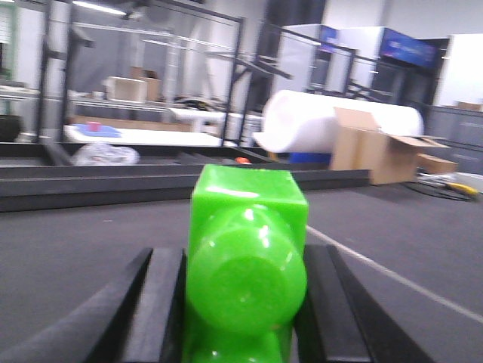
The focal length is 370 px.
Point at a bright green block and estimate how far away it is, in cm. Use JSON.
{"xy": [247, 279], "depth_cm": 10.0}
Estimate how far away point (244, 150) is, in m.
2.056
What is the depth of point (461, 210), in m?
1.506
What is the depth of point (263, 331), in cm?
10.5
